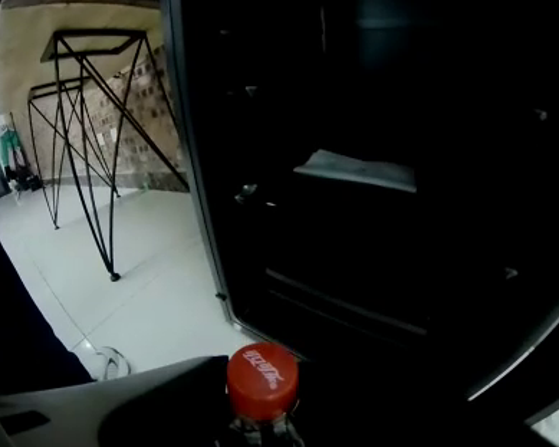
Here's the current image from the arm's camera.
depth at the spot at pixel (219, 260)	30.4 cm
depth at the dark soda bottle seen at (259, 431)	6.9 cm
depth at the spot at pixel (168, 210)	97.8 cm
depth at the spot at pixel (245, 378)	7.4 cm
depth at the spot at pixel (144, 256)	65.5 cm
